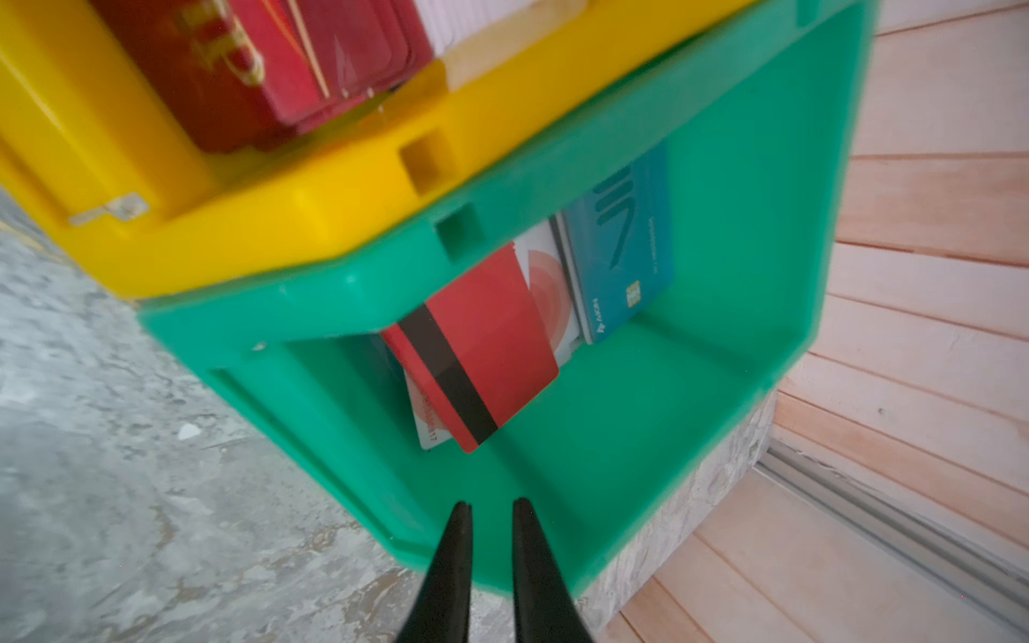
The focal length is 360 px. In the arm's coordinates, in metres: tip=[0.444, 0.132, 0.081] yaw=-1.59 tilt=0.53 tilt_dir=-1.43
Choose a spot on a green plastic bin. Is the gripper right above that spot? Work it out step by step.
Green plastic bin: pixel (755, 195)
Where the gripper would land: (419, 414)
Offset right in the image ≈ 0.114 m
Offset up in the image ≈ 0.072 m
Image right, in the arm's axes = (cos(yaw), sin(yaw)) = (cos(-1.59), sin(-1.59)) = (-0.019, -1.000)
Image up, in the arm's axes = (-sin(yaw), cos(yaw)) = (1.000, -0.019)
Move = offset right × image right + offset up × image up = 0.114 × (-0.019, -1.000) + 0.072 × (1.000, -0.019) = (0.070, -0.115) m
Goal = tip + move = (0.444, 0.132) + (0.070, -0.115) = (0.514, 0.017) m
Length of the move = √(0.070² + (-0.115)²) = 0.135 m
Lined up (within 0.02 m)? 0.135 ≥ 0.02, so no
